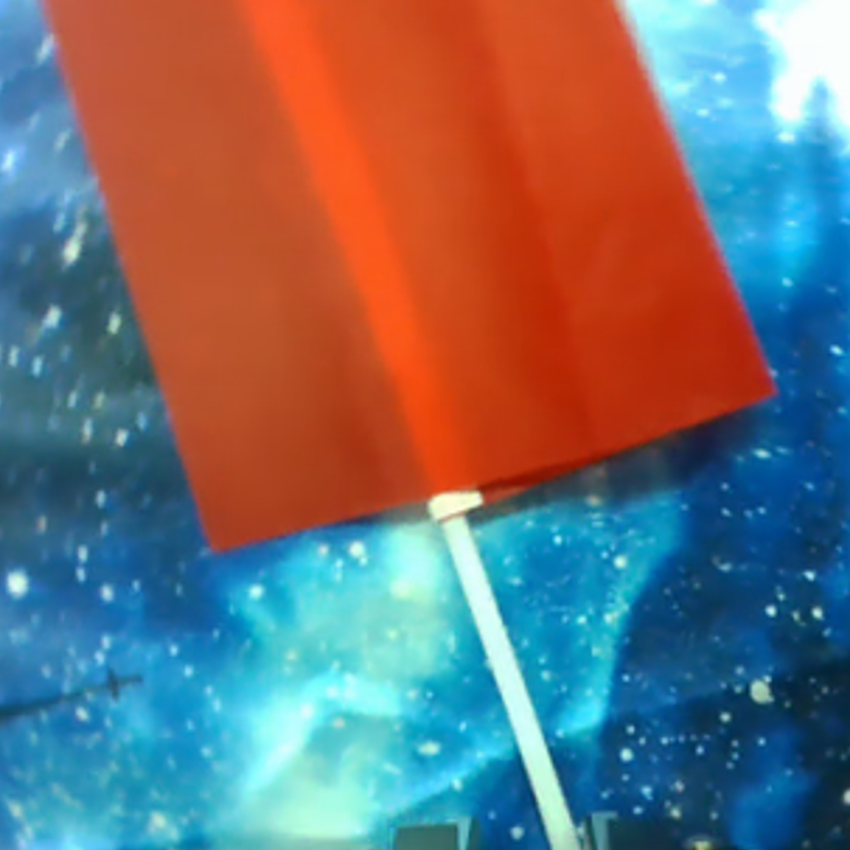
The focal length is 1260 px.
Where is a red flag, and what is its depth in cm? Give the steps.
Position in the image: (444, 318)
Edges: (133, 289), (666, 124)
Size in the image = √((666 - 133)² + (289 - 124)²) = 558 px
Real size ≈ 11.5 cm
Depth = focal length · real size / size in the image = 1260 · 11.5 / 558 = 26.0 cm
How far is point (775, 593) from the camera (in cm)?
27.7
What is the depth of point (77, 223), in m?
0.260
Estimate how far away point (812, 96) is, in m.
0.278
